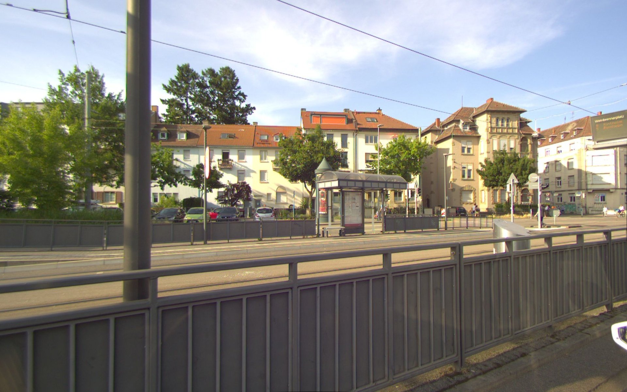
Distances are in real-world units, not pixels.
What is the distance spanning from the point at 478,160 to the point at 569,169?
33.6 metres

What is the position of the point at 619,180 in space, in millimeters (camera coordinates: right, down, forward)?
(56979, -3243, 60293)

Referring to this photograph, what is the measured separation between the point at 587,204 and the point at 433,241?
65.9 metres

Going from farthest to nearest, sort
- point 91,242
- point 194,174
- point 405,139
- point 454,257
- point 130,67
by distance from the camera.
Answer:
point 405,139
point 194,174
point 91,242
point 454,257
point 130,67

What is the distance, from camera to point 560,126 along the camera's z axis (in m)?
70.8

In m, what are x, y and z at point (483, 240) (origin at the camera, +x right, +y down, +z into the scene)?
(1.36, 0.33, 2.61)

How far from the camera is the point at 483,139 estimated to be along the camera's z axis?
164ft

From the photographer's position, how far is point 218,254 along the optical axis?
10076 mm

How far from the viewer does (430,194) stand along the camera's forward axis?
56.3 meters

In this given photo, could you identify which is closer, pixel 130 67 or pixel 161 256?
pixel 130 67

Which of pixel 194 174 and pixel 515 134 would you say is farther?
pixel 515 134

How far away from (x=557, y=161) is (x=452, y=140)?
3279cm

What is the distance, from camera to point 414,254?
9812 mm

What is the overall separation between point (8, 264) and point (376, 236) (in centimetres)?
1182

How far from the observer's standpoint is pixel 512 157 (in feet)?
138

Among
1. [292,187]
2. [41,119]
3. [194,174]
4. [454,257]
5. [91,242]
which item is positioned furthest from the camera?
[292,187]

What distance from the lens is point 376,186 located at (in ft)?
57.6

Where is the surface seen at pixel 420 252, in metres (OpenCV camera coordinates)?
(3.36, 1.68, 10.36)

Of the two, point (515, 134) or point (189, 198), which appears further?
point (515, 134)

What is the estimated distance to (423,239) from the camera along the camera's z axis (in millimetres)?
14355

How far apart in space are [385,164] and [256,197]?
19.5 metres

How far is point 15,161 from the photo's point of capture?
18.0 m

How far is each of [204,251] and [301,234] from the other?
5.75 m
